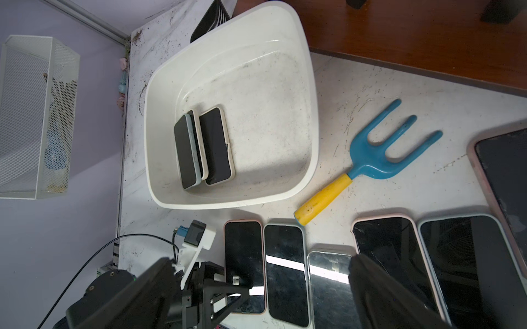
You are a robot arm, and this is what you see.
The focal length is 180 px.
Q: What's the left-right separation from the fingertips to the storage box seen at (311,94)?
A: Right: 6cm.
Q: Advance the TCP 9cm along its approach direction: would it remain short of the pink-cased phone?
A: Yes.
Q: is the pink-cased phone on the gripper's right side
A: No.
